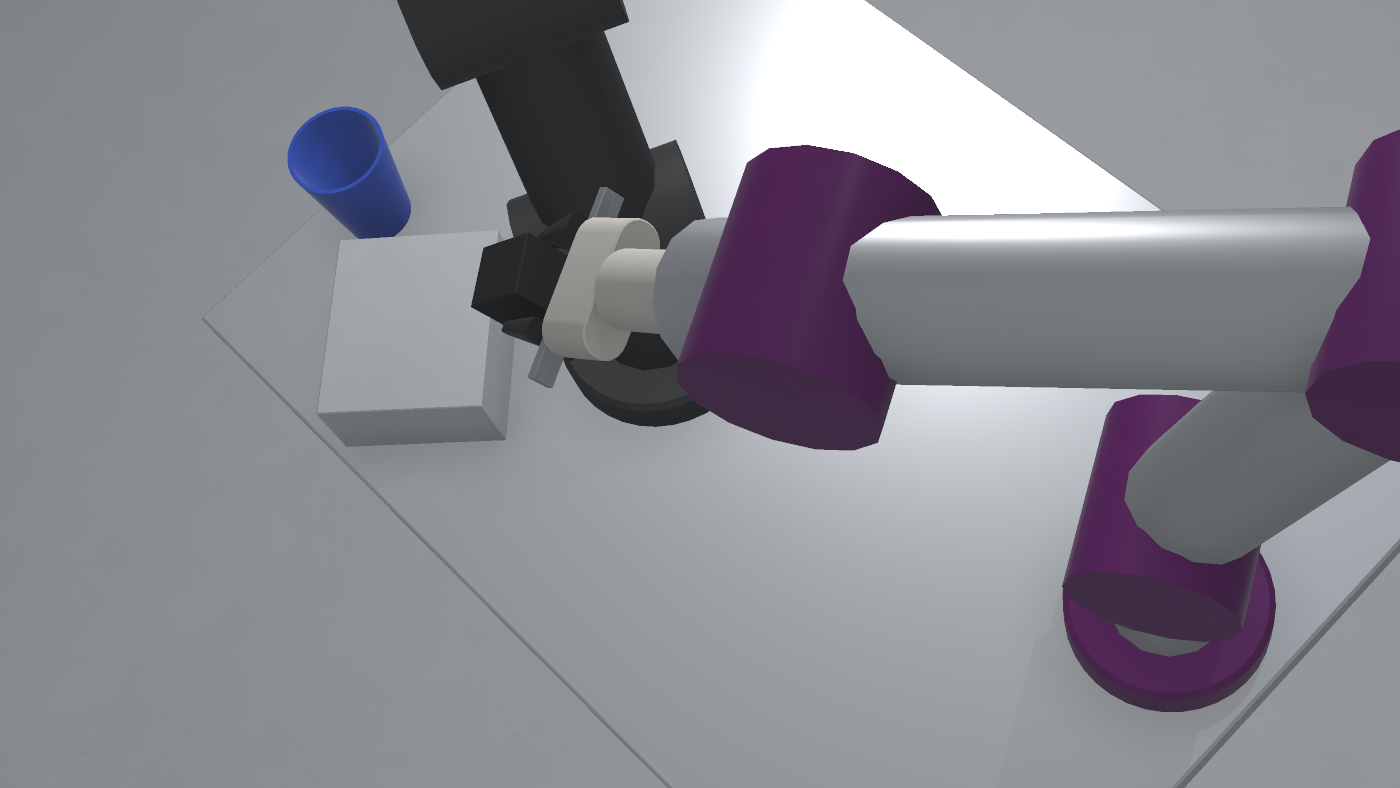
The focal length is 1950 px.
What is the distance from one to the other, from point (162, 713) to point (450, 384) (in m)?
0.880

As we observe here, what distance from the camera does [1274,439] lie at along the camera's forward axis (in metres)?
0.891

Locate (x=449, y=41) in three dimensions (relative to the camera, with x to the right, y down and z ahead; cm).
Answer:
(-14.3, -20.1, 111.5)

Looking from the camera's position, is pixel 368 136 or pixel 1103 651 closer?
pixel 1103 651

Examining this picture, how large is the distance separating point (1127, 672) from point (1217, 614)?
162 mm

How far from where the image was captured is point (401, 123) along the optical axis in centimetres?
232.9

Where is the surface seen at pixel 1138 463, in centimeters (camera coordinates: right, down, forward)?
(23.8, 3.8, 106.2)

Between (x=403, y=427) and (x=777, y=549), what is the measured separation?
283 mm

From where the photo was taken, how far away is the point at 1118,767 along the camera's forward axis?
122.6 cm

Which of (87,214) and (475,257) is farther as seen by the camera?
(87,214)

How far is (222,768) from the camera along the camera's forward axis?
2031mm

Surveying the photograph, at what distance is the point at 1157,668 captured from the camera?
3.974ft

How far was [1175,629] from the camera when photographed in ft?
3.634

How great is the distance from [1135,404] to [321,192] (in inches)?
24.67

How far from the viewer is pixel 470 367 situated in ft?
4.485

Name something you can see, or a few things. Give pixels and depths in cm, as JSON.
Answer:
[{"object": "box", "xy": [413, 344], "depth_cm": 138.4}, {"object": "cube", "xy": [517, 278], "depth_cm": 105.6}]

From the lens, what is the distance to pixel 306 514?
213.6 cm

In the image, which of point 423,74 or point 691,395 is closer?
point 691,395
